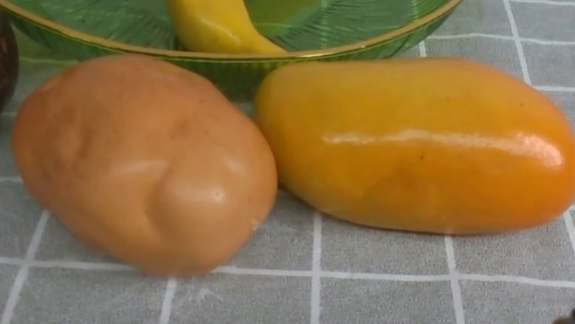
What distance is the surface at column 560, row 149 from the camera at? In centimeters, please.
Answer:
26.3 cm.
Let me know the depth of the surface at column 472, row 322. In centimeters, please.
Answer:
26.0 cm.
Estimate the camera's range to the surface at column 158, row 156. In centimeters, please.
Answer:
23.9 cm.
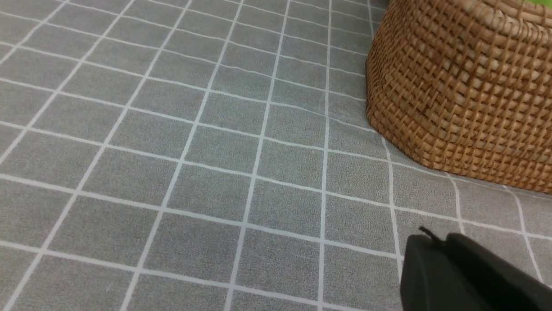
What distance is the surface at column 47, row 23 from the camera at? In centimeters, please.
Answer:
33.6 cm.
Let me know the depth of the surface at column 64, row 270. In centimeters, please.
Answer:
20.1 cm.
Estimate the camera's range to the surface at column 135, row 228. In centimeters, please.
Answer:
22.5 cm.
